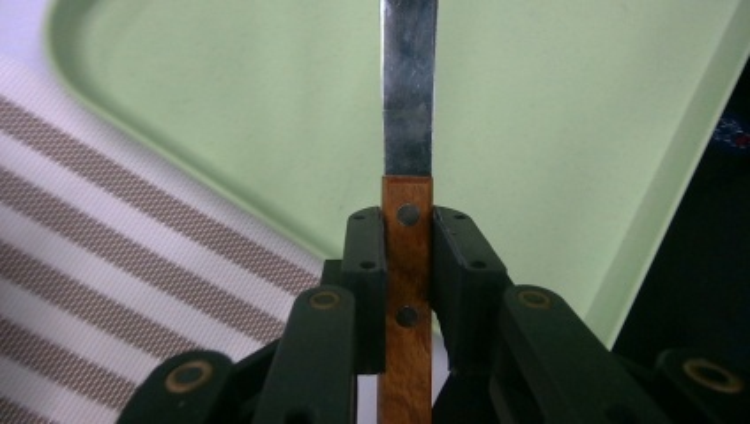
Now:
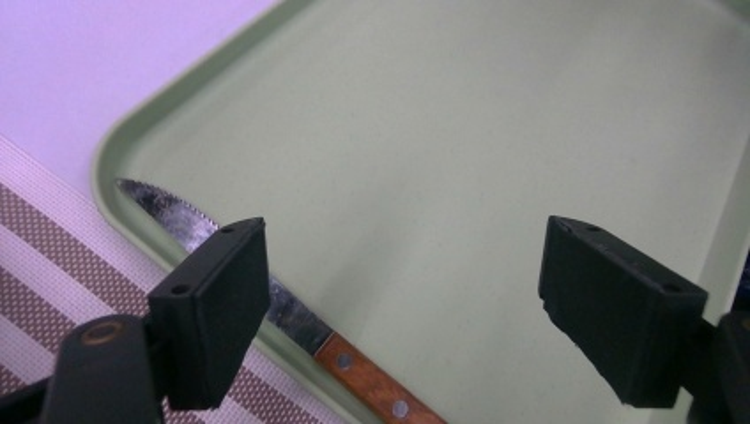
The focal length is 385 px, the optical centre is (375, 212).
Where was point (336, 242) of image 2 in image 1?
[318, 108]
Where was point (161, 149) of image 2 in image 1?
[117, 21]
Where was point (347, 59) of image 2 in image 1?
out of view
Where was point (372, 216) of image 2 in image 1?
[352, 79]
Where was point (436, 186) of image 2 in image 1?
hidden
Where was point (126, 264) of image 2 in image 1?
[109, 145]
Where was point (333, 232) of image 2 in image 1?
[314, 98]
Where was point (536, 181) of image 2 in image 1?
[524, 29]
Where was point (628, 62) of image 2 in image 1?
out of view
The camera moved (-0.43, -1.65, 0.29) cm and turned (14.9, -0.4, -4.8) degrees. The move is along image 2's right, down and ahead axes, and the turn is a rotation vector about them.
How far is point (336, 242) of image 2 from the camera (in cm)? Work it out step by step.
Same point in image 1: (318, 108)
Lens distortion: small
With the camera's turn undone = (318, 108) rotated by (-14.9, 0.4, 4.8) degrees = (327, 206)
Disparity in y = 206 − 242 = -36 px
Pixels from centre = 206 − 212 = -6 px
Depth = (focal length × move down − pixels from centre × move ahead) ÷ disparity = (385 × (-1.65) − (-6) × 0.29) ÷ (-36) = (-635.25 − (-1.74)) ÷ (-36) = -633.51 ÷ (-36) = 17.6 cm
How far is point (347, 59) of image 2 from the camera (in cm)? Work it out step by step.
Same point in image 1: out of view, so can't triangulate
Depth ≈ 21.2 cm
